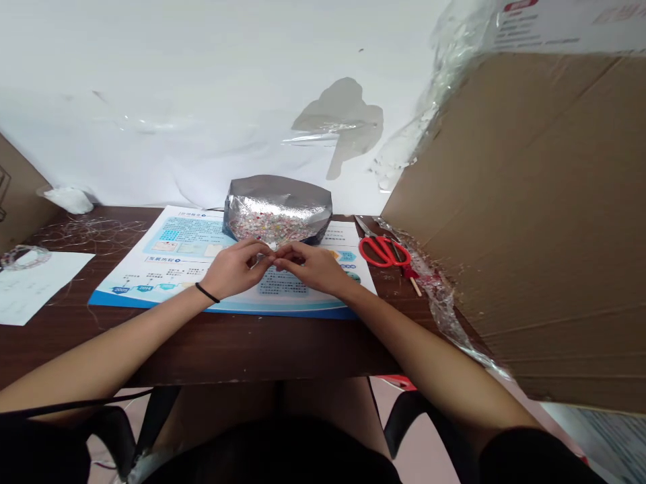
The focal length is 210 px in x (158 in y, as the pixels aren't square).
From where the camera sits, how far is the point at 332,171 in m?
0.427

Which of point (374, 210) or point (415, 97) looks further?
point (374, 210)

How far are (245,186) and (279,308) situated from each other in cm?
31.1

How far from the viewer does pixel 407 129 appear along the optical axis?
373 millimetres

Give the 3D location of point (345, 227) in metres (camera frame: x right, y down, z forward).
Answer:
(0.049, -0.044, 0.499)

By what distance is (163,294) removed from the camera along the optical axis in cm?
28.4

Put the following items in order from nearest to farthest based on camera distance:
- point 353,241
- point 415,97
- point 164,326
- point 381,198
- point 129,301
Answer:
point 164,326 < point 129,301 < point 415,97 < point 353,241 < point 381,198

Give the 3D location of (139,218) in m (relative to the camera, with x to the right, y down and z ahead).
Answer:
(-0.375, -0.066, 0.385)

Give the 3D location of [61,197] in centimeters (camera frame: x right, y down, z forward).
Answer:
(-48.9, -11.2, 33.0)

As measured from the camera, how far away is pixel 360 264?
0.416 metres

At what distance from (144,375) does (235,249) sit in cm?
22.0

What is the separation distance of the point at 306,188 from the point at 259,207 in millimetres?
114

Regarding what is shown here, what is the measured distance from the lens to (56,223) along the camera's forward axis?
1.099 ft

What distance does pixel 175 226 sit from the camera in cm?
38.9

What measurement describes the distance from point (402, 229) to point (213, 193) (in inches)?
15.89

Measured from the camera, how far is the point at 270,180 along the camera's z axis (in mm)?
419

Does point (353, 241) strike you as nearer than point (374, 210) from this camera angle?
Yes

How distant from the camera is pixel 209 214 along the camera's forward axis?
444mm

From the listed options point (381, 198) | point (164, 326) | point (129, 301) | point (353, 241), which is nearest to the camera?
point (164, 326)

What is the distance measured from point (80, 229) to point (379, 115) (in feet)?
1.906

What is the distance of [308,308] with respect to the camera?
30.9 cm

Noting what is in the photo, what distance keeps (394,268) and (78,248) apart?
57.0cm

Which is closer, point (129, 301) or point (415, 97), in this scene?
point (129, 301)
